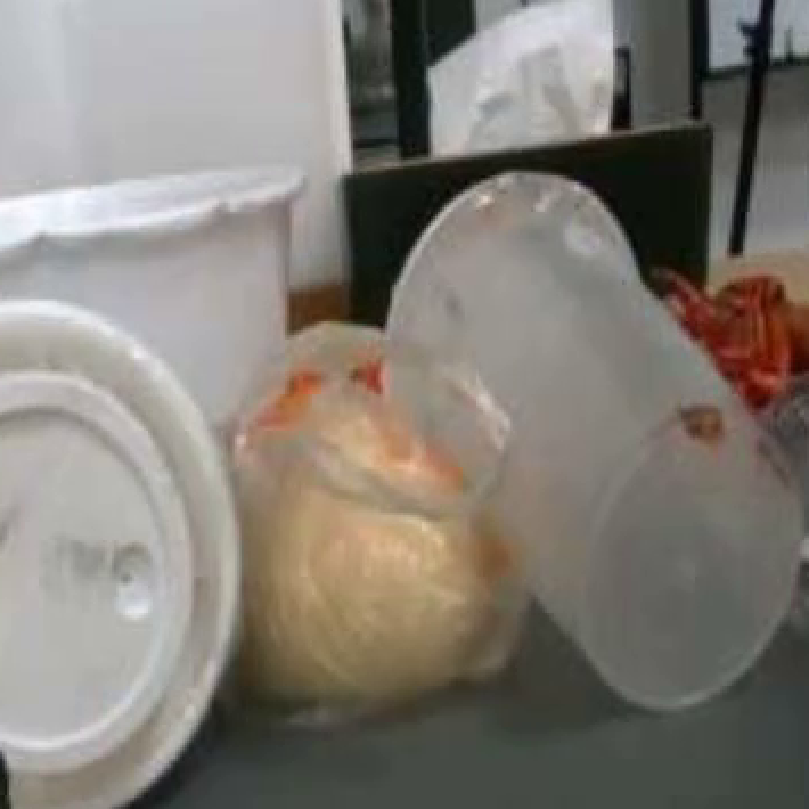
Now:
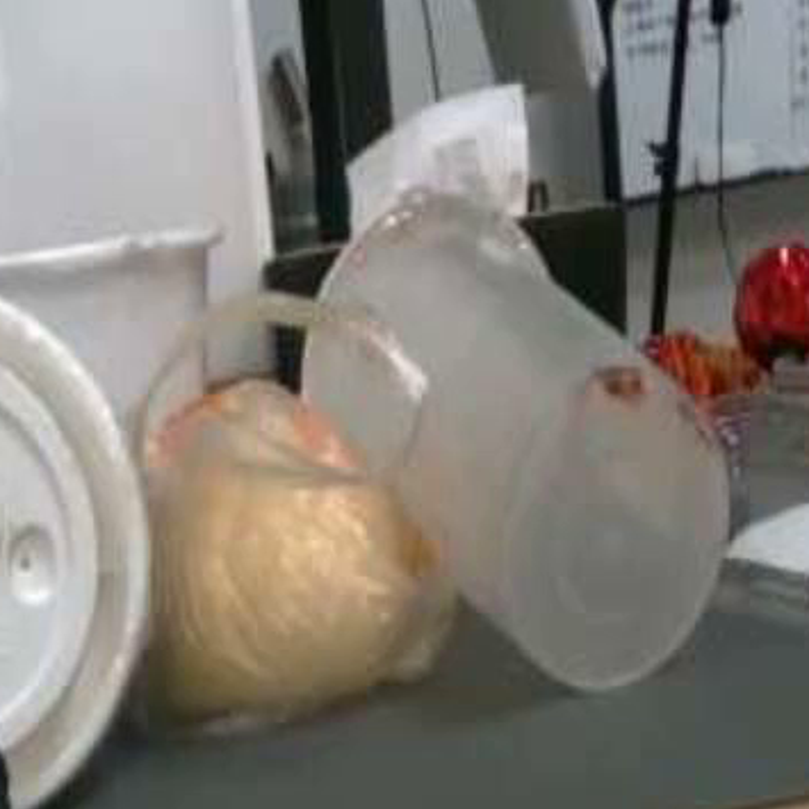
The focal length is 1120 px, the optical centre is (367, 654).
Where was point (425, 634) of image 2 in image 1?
[499, 638]
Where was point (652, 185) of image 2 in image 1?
[742, 63]
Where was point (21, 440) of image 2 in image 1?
[124, 463]
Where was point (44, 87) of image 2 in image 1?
out of view
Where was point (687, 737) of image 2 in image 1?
[749, 773]
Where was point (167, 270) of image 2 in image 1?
[252, 226]
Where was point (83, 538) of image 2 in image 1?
[180, 557]
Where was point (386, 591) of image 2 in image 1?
[463, 601]
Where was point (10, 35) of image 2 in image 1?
out of view
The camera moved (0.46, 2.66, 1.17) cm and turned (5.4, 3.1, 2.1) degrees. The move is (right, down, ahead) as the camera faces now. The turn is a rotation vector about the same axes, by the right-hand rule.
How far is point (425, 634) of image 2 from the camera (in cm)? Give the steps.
Same point in image 1: (499, 638)
Lens distortion: small
With the camera's turn undone = (499, 638) rotated by (-5.4, -3.1, -2.1) degrees = (439, 740)
Disparity in y = 740 − 634 = 106 px
Pixels from centre = 740 − 654 = 86 px
Depth = (focal length × move down − pixels from centre × move ahead) ÷ disparity = (1120 × 2.66 − 86 × 1.17) ÷ 106 = (2979.2 − 100.62) ÷ 106 = 2878.58 ÷ 106 = 27.2 cm
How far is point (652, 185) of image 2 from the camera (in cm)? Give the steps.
Same point in image 1: (742, 63)
Lens distortion: small, but non-square pixels can throw off triangulation
Depth by eye ≈ 257.1 cm
